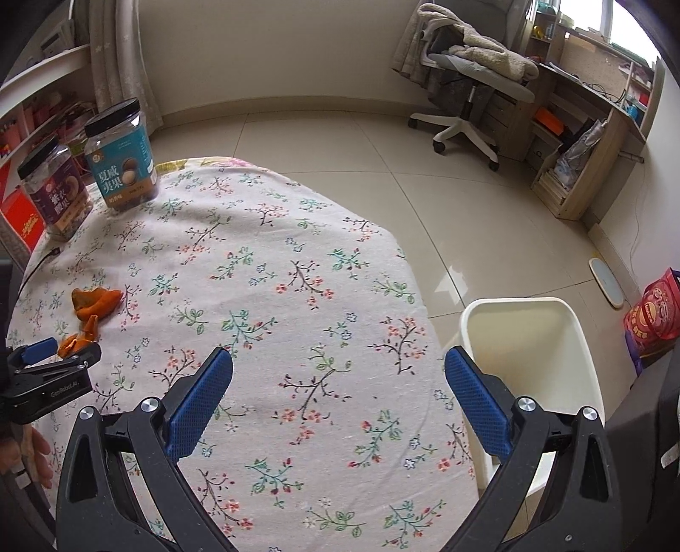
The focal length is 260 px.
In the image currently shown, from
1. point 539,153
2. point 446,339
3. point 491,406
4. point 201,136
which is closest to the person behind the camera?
point 491,406

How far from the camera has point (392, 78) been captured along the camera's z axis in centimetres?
120.2

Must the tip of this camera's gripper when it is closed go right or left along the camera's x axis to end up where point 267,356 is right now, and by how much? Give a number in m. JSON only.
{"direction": "left", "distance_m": 0.062}

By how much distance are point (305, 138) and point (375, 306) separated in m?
1.055

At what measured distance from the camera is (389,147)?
1.074 metres

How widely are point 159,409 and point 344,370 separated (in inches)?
6.38

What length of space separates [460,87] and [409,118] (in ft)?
1.247

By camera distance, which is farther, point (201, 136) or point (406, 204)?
point (201, 136)

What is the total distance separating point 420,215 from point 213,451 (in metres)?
0.797

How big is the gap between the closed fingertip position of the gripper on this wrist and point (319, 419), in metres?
0.090

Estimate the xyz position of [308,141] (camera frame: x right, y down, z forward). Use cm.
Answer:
(-13.7, -59.8, 103.4)

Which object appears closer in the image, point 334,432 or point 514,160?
point 334,432

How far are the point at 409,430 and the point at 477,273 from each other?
60.1 cm

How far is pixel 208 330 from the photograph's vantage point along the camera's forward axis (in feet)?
0.700

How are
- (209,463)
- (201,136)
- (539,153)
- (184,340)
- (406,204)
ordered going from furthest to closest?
(539,153), (201,136), (406,204), (184,340), (209,463)

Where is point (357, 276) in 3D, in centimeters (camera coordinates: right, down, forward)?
(1.8, -0.2, 26.6)

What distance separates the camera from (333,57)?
1.063m

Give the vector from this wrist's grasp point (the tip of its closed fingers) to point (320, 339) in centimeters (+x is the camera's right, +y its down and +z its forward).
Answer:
(-1.8, 1.7, 9.2)

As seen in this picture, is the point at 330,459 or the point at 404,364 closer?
the point at 330,459

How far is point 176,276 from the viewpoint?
0.245 meters

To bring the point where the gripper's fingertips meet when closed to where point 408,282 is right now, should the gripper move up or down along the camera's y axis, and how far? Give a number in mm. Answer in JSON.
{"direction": "up", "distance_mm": 31}

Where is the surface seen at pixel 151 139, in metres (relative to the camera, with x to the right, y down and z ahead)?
(-1.074, -0.790, 1.051)

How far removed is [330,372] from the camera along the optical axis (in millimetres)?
204

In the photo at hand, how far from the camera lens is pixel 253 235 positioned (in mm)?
287

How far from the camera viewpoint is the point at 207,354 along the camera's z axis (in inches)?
7.86

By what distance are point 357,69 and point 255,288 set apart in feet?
4.936

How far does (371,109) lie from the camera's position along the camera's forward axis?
135.5 centimetres
